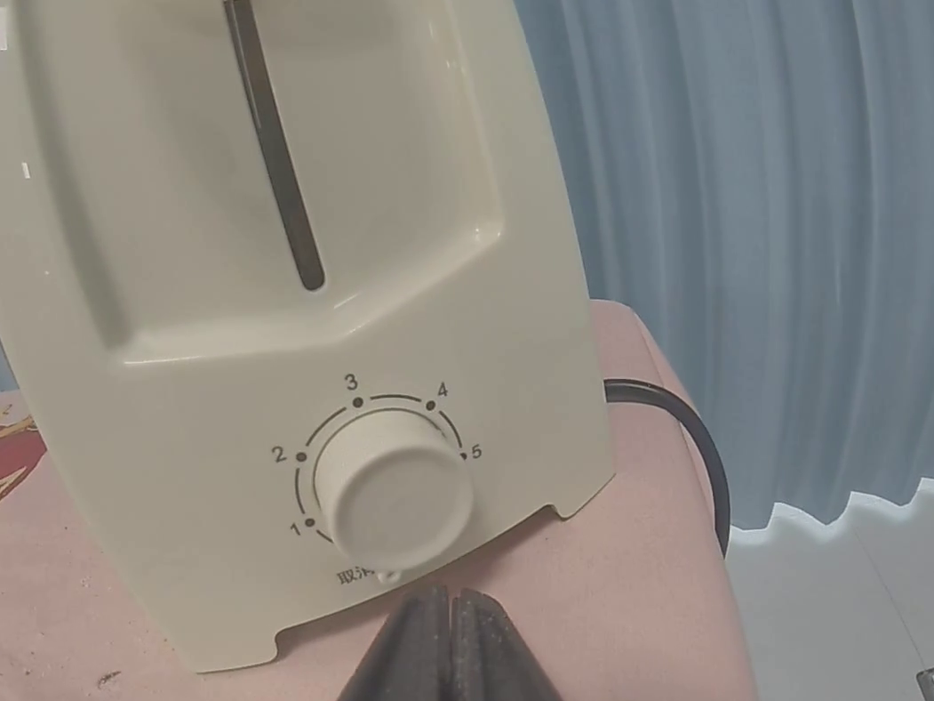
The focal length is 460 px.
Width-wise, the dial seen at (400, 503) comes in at 2.8 cm.
